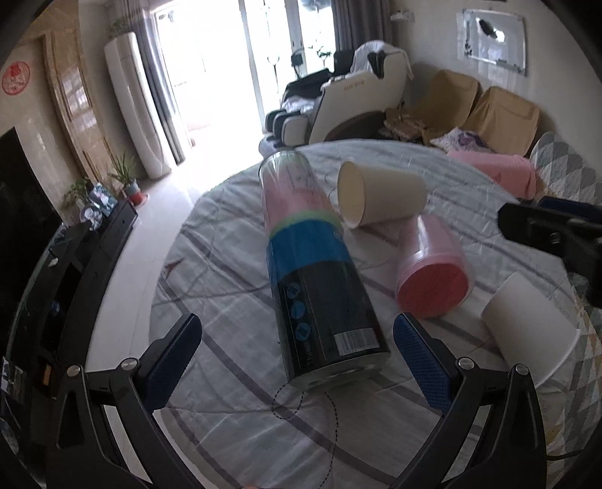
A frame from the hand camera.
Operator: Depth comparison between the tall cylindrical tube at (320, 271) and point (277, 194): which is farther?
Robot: point (277, 194)
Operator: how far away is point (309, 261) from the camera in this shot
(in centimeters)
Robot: 14 cm
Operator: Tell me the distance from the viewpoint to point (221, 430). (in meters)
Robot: 0.12 m
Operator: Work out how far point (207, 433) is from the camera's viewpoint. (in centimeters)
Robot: 12 cm
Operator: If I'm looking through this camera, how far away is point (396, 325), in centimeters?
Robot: 11 cm
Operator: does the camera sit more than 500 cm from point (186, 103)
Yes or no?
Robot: no
